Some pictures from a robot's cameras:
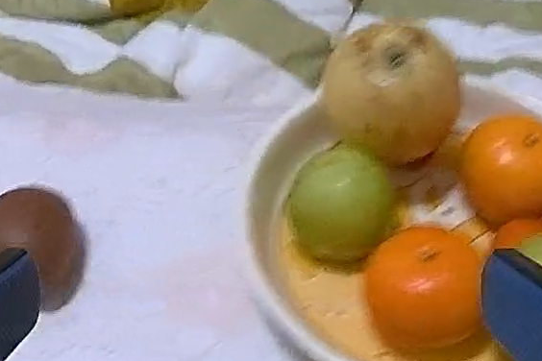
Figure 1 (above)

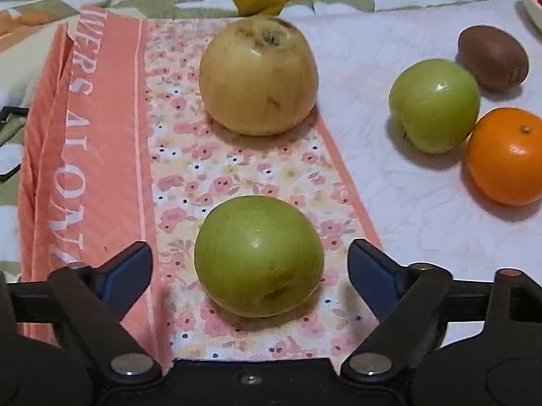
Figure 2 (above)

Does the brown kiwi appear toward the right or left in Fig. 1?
Left.

